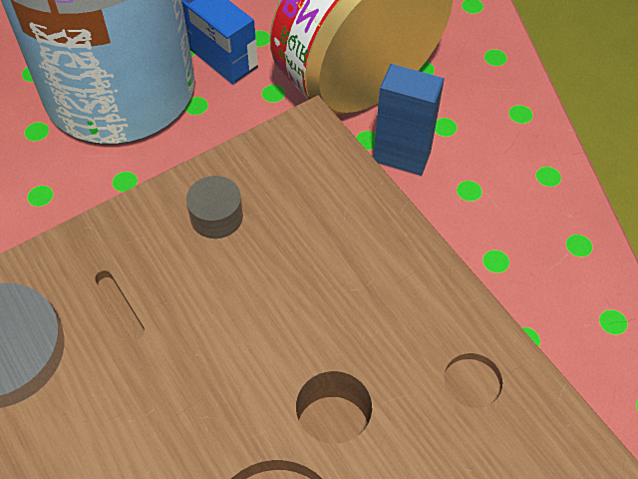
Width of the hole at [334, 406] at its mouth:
2.6 centimeters
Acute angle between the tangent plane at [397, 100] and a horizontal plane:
90 deg
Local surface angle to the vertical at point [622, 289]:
90 deg
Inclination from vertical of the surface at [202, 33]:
0 deg
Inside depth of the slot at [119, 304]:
0.5 centimeters
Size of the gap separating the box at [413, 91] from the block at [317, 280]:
1.7 centimeters
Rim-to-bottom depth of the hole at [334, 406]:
2.4 centimeters
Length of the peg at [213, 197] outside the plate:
1.3 centimeters
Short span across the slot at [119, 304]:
0.6 centimeters
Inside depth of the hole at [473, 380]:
0.5 centimeters
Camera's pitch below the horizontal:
58 deg
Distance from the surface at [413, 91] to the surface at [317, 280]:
9.2 centimeters
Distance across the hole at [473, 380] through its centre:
2.1 centimeters
